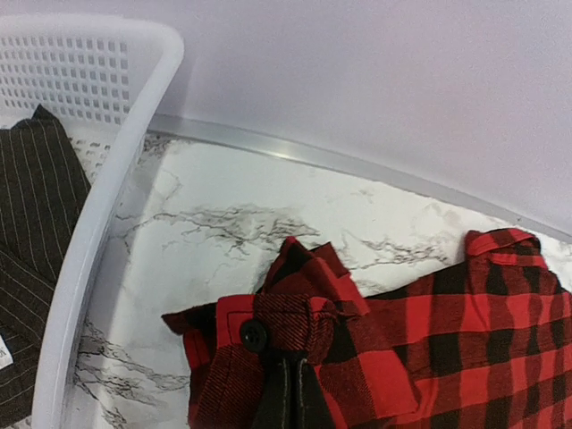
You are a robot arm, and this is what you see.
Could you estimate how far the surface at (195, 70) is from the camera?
218 mm
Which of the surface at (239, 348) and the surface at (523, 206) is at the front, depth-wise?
the surface at (239, 348)
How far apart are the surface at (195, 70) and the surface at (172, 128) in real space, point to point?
65 mm
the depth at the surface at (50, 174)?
186 mm
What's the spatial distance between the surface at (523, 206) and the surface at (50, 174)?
543 mm
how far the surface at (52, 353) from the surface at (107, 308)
110 mm
